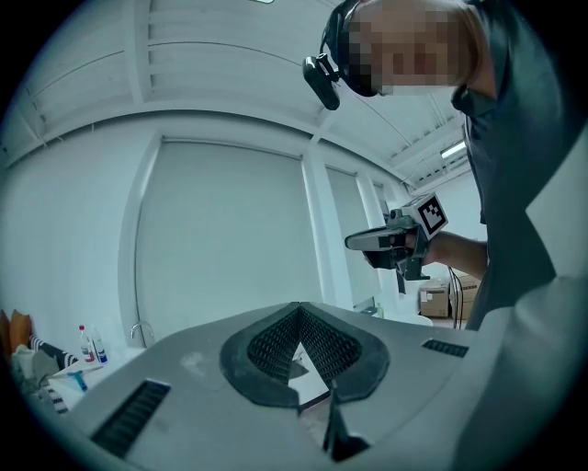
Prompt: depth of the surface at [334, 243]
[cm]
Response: 126.4 cm.

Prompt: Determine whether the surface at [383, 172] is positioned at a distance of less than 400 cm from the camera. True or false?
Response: True.

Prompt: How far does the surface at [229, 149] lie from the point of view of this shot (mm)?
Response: 1149 mm.

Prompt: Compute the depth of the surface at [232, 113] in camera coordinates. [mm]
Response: 1034 mm.

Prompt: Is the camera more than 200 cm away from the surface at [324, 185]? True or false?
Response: False.

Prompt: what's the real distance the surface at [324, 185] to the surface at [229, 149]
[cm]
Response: 102.0 cm.

